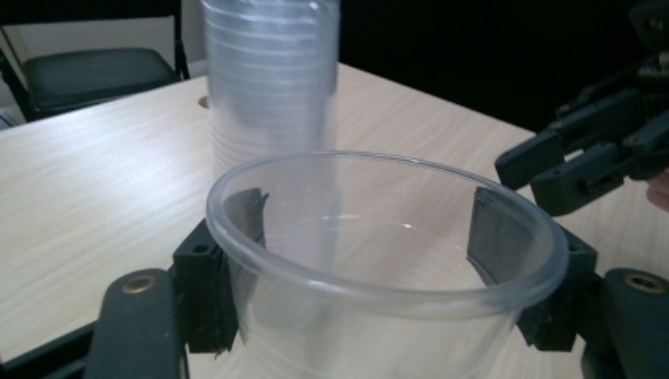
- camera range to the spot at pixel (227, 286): 7.6 cm
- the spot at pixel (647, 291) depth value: 6.3 cm
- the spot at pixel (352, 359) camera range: 6.0 cm
